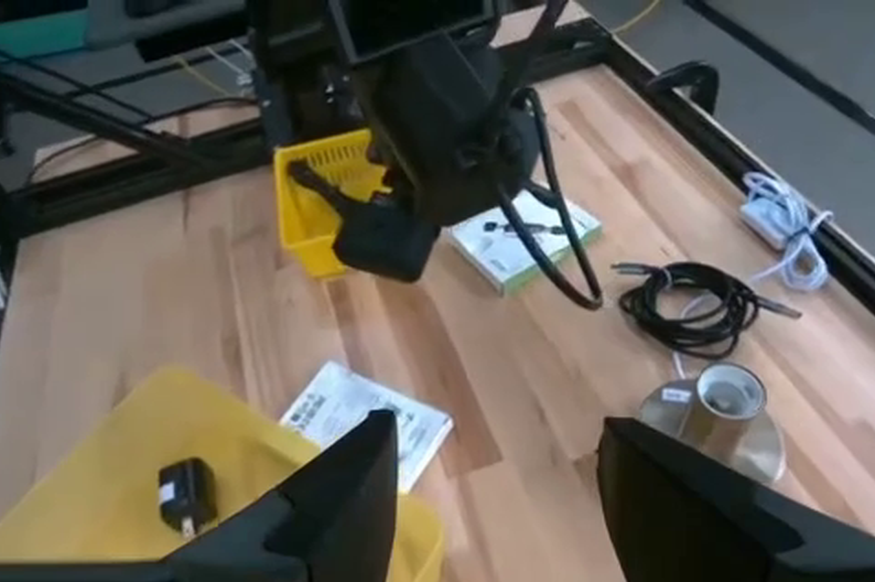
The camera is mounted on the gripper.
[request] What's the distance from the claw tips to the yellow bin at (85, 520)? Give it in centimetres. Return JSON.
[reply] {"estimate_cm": 43.2}
